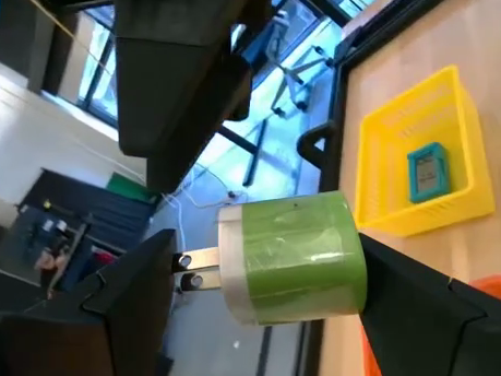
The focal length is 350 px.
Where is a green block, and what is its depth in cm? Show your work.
Position in the image: (290, 256)
Edge pixels: (194, 273), (362, 250)
Size in pixels = sqrt((362 - 194)^2 + (273 - 250)^2) = 170 px
Real size ≈ 4.5 cm
Depth = focal length * real size / size in pixels = 350 * 4.5 / 170 = 9.3 cm
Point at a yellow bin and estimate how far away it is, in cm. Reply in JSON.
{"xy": [389, 157], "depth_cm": 41.2}
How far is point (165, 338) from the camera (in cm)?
289.3
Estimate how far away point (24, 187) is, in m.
4.042
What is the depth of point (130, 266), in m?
0.079
